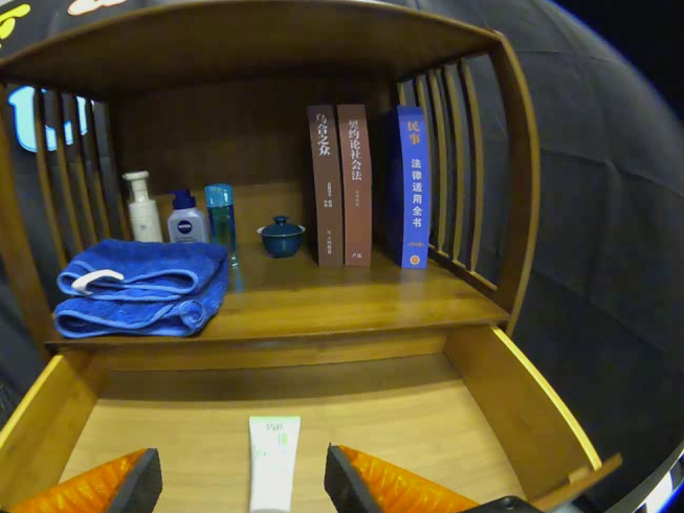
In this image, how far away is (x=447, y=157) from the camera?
503 mm

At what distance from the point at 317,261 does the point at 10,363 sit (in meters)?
1.252

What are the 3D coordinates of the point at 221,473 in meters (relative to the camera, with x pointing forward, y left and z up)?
(0.256, 0.105, -0.244)

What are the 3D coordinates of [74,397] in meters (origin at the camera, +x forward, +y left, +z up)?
(0.269, 0.297, -0.178)

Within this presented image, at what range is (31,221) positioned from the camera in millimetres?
735

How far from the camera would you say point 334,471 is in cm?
11.5

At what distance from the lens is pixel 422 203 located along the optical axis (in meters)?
0.477

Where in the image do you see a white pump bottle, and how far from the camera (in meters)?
(140, 206), 0.444 meters

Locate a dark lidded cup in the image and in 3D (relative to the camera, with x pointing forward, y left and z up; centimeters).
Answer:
(282,236), at (51.4, 8.8, 3.6)

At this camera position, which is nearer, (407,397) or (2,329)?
(407,397)

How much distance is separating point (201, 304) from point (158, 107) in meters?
0.463

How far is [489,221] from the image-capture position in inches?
36.77

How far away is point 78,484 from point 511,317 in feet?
1.357

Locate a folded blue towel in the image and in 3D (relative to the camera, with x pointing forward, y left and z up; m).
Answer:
(141, 288), at (0.304, 0.201, -0.032)

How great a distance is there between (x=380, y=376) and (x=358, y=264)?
188 mm

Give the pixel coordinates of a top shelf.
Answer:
(246,34)

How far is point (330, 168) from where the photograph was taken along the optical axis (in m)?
0.461

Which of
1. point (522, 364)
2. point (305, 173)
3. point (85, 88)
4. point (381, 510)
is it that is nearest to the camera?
point (381, 510)

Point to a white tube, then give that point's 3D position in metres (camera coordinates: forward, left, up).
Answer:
(272,466), at (0.259, 0.053, -0.224)

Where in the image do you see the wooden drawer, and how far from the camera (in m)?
[42,426], 0.194 m

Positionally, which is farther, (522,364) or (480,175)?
(480,175)

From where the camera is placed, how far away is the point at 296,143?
59.5 cm

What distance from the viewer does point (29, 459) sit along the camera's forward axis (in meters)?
0.156
